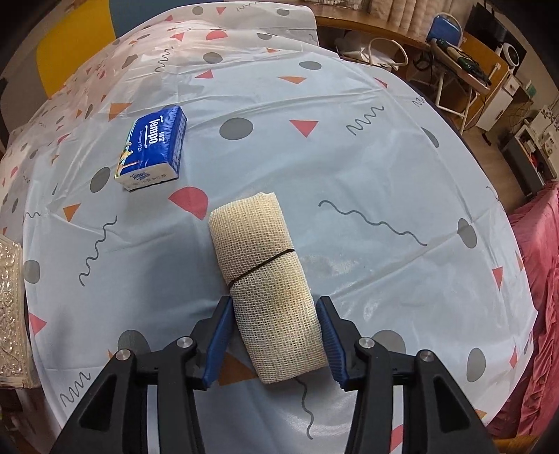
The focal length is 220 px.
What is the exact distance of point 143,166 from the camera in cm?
13.4

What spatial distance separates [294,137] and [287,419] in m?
0.214

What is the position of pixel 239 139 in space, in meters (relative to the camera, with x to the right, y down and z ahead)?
(-0.031, -0.091, 0.170)

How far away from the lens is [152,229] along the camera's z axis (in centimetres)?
14.5

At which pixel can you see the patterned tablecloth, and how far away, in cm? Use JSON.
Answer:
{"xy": [367, 182], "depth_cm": 15.6}

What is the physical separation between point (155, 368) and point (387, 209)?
175mm

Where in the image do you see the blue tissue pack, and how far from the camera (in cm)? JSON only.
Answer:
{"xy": [154, 150], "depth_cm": 13.6}

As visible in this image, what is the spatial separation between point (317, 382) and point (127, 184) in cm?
20.4

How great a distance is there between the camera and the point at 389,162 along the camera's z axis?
0.163 meters

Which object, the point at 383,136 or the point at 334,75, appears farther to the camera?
the point at 334,75

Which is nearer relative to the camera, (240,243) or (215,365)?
(215,365)

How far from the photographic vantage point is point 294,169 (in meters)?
0.160

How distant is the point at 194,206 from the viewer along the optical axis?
150 mm

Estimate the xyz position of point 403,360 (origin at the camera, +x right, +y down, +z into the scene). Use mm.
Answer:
(53, 47, 66)

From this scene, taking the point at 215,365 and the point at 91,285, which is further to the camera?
the point at 91,285

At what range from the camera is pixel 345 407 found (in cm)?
10.2

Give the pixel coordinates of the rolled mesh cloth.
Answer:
(269, 279)

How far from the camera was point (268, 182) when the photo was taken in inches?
6.13

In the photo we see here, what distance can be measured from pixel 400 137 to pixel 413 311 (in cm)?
16.9

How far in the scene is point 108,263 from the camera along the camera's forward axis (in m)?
0.136
